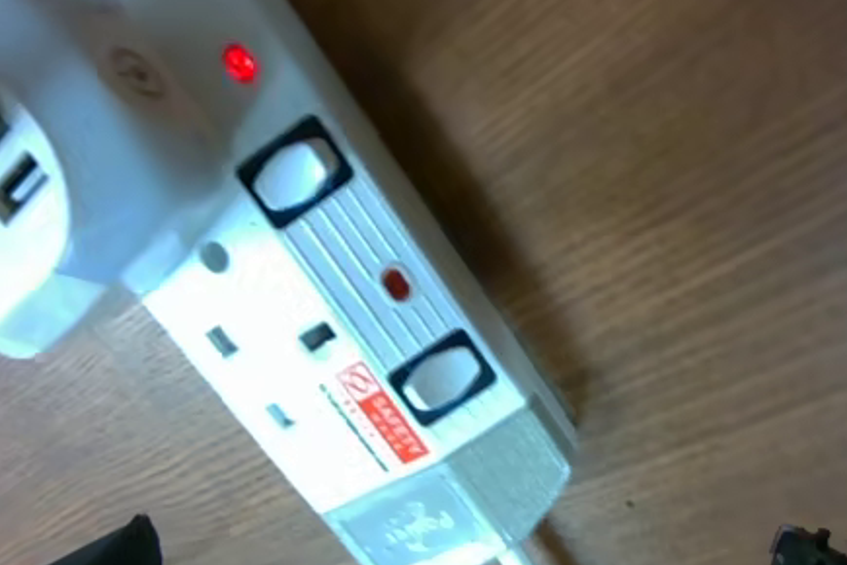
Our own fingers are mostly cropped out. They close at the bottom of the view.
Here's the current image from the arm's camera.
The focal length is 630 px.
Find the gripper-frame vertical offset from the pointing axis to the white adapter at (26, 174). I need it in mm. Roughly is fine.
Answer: 52 mm up
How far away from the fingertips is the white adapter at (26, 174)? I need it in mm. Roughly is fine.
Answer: 92 mm
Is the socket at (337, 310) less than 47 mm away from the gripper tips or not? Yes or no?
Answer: no
